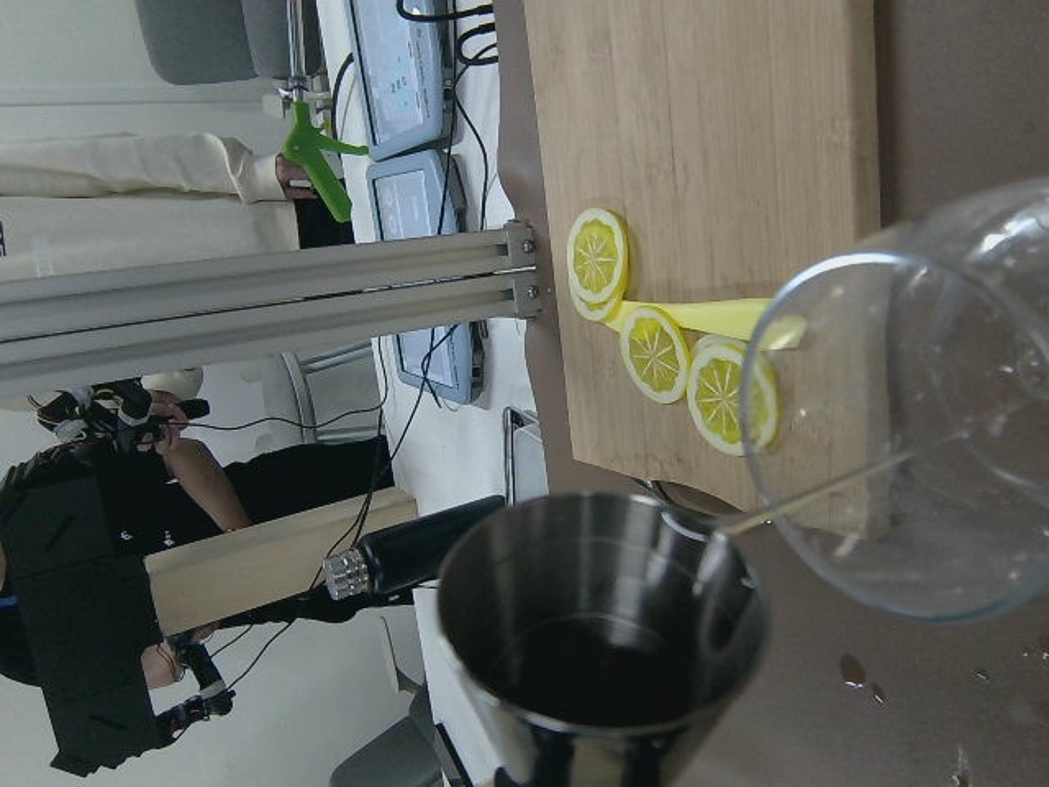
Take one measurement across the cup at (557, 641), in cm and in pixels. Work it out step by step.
Physical size ≈ 6.3 cm
Edge pixels: (443, 641), (762, 641)
Size in the image = 762 - 443 = 319 px
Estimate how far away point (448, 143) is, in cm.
81.8
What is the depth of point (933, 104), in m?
0.299
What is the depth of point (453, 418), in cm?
102.8
